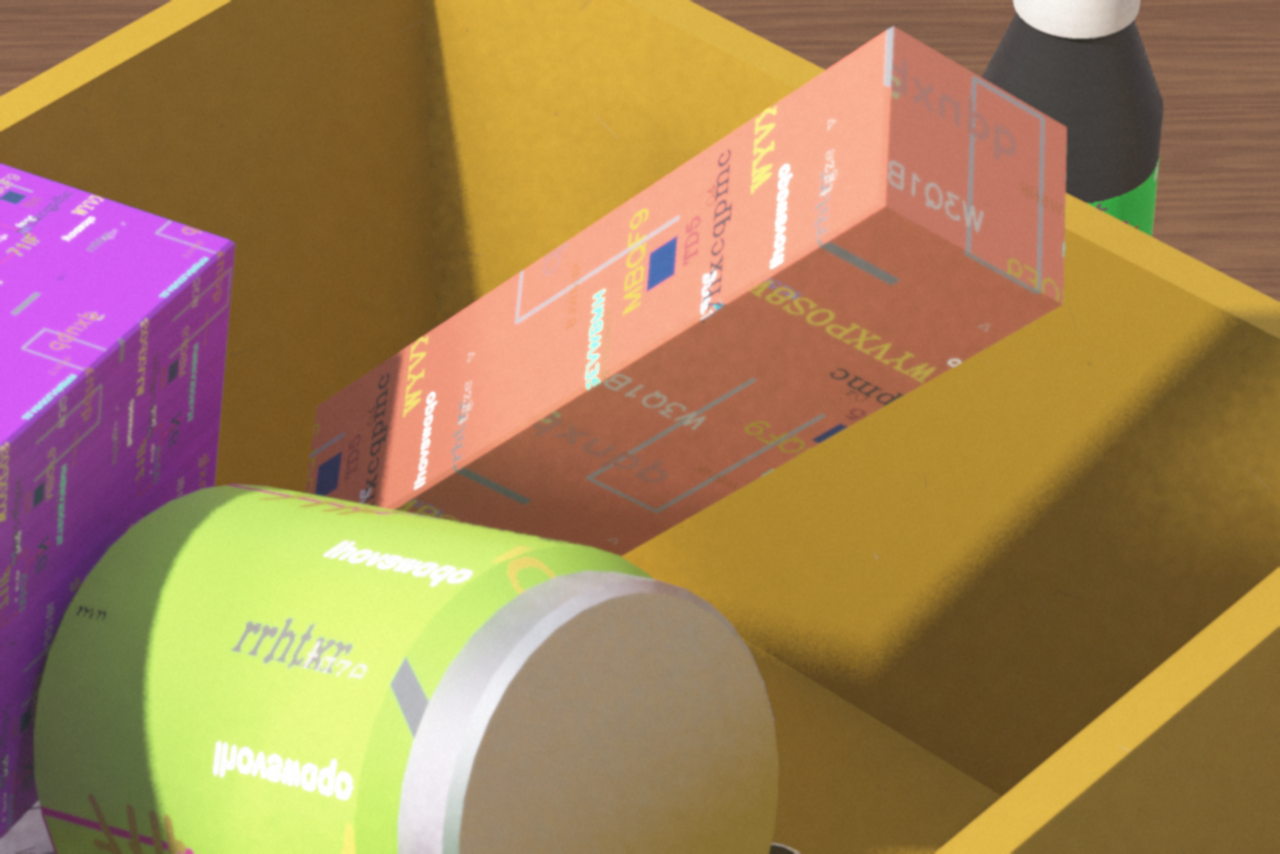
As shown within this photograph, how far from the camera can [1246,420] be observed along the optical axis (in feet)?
2.795

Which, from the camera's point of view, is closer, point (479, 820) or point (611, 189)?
point (479, 820)

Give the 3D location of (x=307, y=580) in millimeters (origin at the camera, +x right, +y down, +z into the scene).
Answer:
(-59, 27, 746)

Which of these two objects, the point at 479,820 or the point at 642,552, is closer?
the point at 479,820

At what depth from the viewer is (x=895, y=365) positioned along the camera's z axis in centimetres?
76.8

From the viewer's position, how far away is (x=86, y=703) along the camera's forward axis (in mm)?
764

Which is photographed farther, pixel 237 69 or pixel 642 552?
pixel 642 552

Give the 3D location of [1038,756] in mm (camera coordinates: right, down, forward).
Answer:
(90, 75, 954)

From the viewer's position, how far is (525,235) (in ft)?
3.264

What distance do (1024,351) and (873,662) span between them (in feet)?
0.390

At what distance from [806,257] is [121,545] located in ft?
0.465

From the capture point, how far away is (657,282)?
77.5 centimetres

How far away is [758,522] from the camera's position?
98.6 cm

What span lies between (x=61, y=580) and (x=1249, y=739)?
222mm

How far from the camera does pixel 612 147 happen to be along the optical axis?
3.132 ft

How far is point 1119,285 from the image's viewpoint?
859 mm

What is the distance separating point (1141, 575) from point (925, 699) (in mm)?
91
